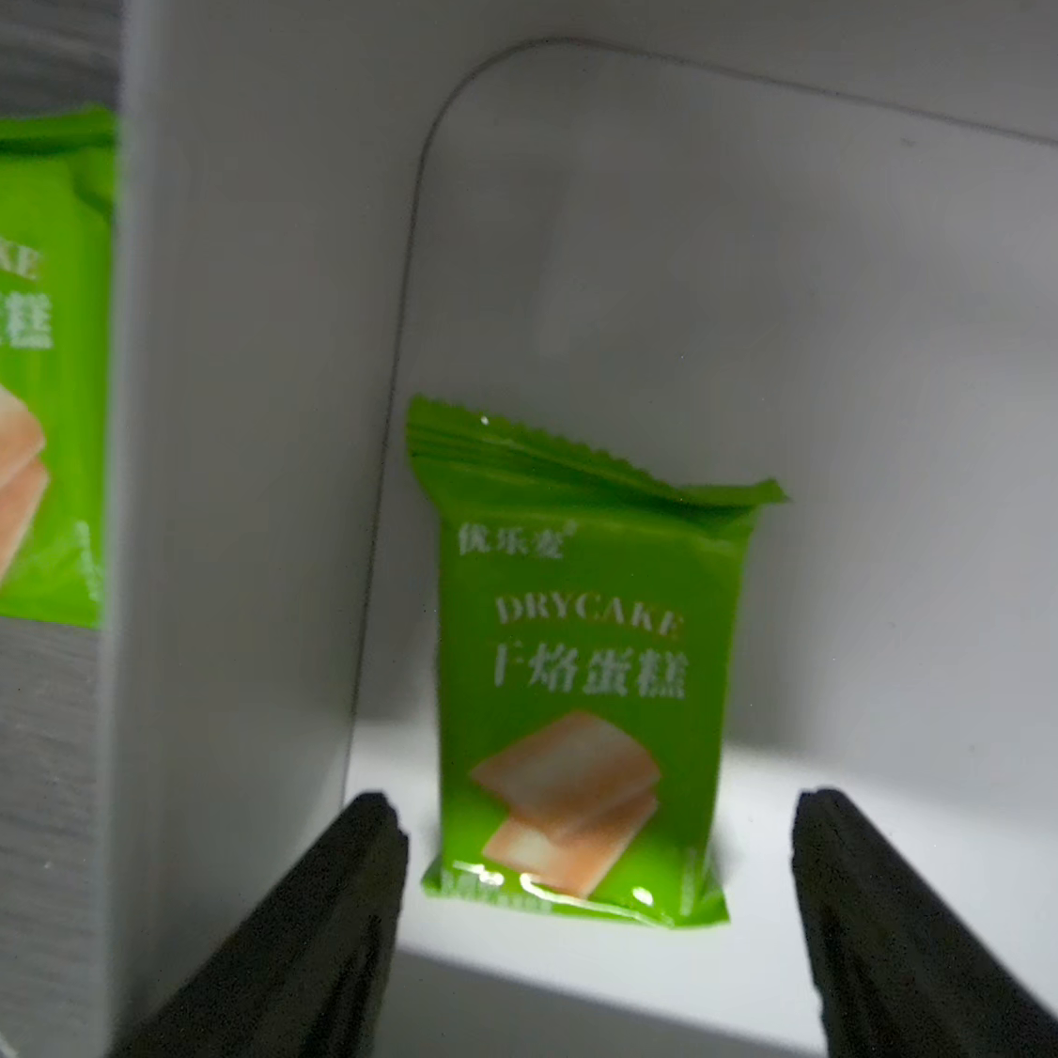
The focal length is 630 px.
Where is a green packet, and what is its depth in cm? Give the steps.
Location: (591, 562)
Edges: (533, 910), (596, 451)
Size in the image = √((596 - 533)² + (910 - 451)²) = 463 px
Physical size ≈ 6.6 cm
Depth = focal length × physical size / size in the image = 630 × 6.6 / 463 = 9.0 cm
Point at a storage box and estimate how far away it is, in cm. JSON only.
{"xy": [973, 229], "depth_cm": 8.7}
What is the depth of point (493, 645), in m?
0.090
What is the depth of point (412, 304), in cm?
9.5
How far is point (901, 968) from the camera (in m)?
0.057
